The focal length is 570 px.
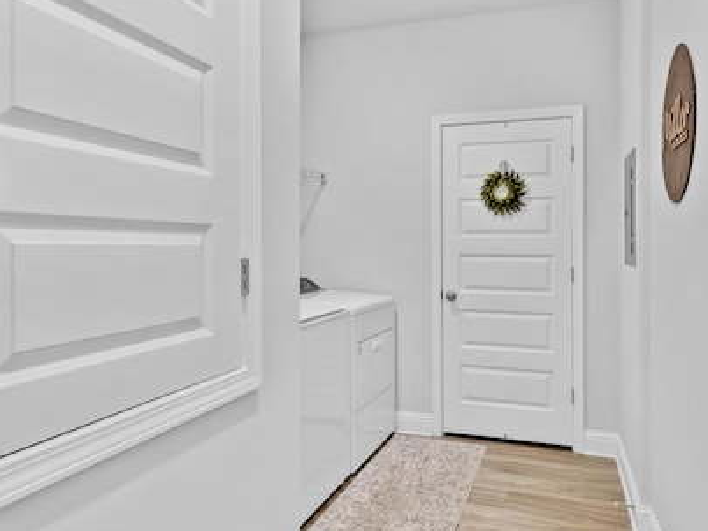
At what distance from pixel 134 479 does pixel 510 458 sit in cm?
262

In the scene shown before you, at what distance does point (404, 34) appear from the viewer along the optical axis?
3.74m

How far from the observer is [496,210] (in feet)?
11.4

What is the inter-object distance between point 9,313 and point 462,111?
10.5 feet

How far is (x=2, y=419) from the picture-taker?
2.60 ft

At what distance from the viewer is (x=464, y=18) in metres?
3.61

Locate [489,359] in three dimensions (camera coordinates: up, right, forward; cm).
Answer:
(-60, 86, 350)

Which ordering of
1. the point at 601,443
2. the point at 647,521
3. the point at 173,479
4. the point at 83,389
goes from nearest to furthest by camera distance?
the point at 83,389, the point at 173,479, the point at 647,521, the point at 601,443

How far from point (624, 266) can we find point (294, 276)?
6.93ft

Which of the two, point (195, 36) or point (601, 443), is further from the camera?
point (601, 443)

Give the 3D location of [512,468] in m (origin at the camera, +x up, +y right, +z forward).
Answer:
(-1.12, 0.88, 3.02)

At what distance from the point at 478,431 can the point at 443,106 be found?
6.86 ft

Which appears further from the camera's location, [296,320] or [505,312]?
[505,312]

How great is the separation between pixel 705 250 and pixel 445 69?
2580 mm

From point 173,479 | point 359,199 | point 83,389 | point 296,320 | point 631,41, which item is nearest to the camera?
point 83,389

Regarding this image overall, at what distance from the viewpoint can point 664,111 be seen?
76.2 inches

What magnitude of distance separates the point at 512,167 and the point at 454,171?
361 mm

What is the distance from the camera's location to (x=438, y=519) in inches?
96.7

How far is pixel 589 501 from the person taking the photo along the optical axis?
8.52 feet

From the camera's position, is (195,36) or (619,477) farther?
(619,477)

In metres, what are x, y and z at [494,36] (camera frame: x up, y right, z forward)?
(1.42, 0.88, 3.54)

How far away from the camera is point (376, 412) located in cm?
335

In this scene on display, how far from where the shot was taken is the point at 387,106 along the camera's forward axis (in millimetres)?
3789
